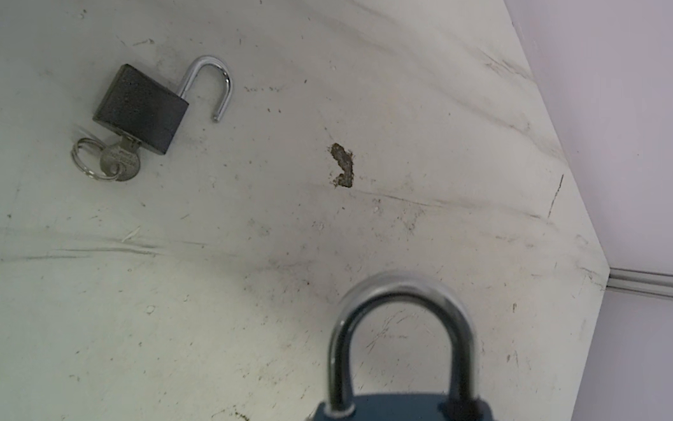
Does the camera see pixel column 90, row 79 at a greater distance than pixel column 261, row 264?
No.
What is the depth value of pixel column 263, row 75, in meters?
0.272
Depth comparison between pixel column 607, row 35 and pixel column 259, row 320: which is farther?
pixel column 607, row 35
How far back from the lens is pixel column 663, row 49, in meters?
0.402
